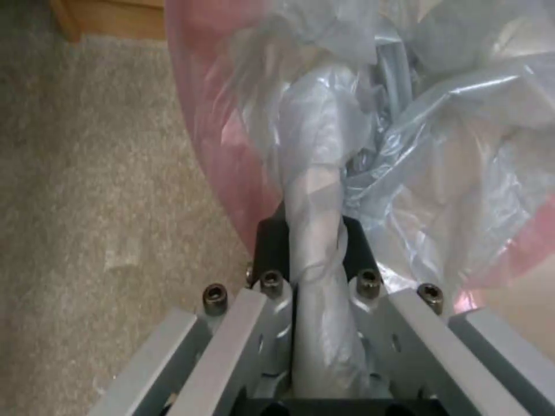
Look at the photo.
Distance of point column 14, row 195 from camera < 200 millimetres? Yes or no? no
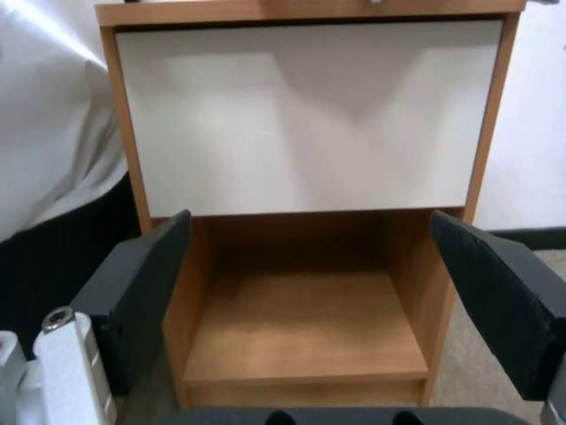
Distance of point column 79, row 310 from camera < 100 millimetres? Yes or no? yes
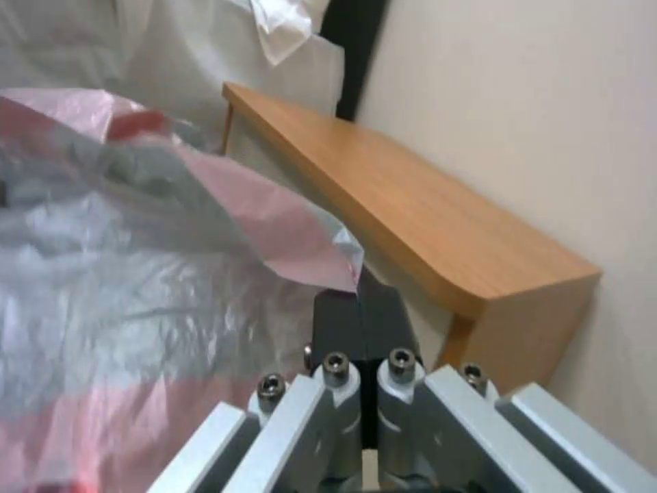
Distance of point column 343, row 296 from camera < 300 millimetres? Yes or no? yes
